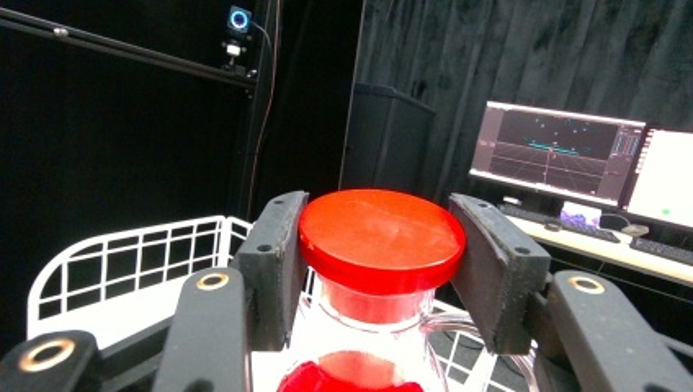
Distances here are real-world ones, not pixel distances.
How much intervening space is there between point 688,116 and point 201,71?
6.388 ft

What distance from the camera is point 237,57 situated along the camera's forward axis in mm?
1337

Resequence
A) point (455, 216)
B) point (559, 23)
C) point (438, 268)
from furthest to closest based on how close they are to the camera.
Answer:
point (559, 23) → point (455, 216) → point (438, 268)

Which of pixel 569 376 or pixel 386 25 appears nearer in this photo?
pixel 569 376

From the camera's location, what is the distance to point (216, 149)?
1406mm

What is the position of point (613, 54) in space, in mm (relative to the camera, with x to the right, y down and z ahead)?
(1205, -636, 1586)

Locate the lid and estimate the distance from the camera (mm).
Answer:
(380, 234), 84 mm

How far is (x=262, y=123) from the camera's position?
1438 millimetres

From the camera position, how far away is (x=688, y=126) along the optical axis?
4.829 feet

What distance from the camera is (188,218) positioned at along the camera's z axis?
1.393 m

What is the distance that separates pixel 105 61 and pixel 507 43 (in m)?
1.749

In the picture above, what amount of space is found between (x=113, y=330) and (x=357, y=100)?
4.665ft

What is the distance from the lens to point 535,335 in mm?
72

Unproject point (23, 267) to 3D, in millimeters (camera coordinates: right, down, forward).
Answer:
(-912, 202, 999)

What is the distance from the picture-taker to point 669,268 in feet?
3.600

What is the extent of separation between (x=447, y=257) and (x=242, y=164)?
1444 millimetres

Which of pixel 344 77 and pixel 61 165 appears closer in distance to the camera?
pixel 61 165

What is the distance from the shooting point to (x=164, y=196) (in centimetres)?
128.4
